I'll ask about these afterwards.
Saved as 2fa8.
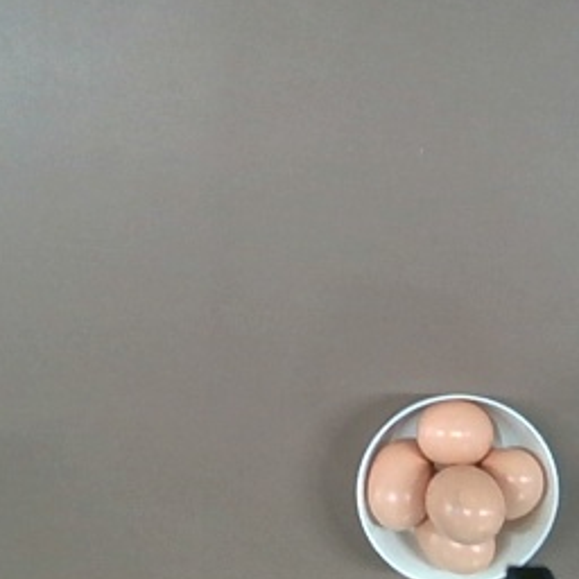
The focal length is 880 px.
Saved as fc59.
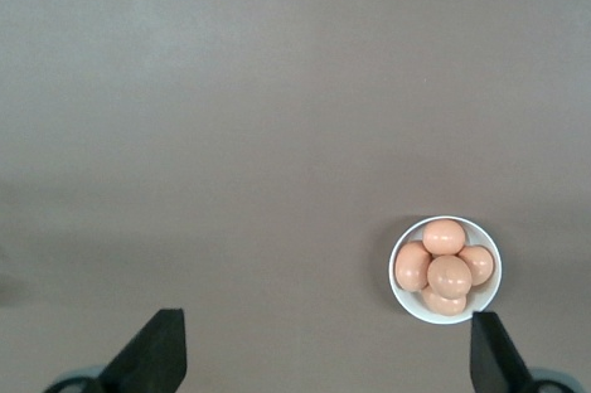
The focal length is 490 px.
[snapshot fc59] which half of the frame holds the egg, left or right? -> right
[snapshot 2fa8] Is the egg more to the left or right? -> right
